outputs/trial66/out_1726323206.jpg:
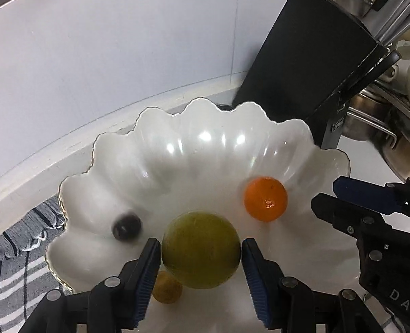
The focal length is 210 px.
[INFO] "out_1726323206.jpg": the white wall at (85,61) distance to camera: 18 cm
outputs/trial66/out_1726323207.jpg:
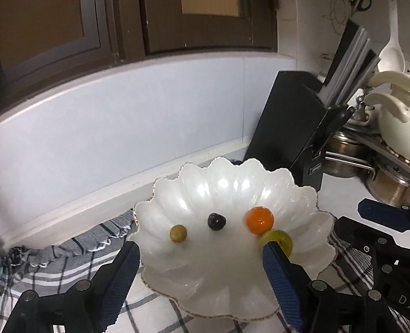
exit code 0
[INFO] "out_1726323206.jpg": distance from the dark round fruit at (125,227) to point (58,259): 8 cm
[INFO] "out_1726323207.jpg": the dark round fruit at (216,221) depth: 31 cm
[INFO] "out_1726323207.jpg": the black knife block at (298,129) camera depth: 31 cm
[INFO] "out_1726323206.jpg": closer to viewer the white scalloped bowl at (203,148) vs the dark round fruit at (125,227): the dark round fruit
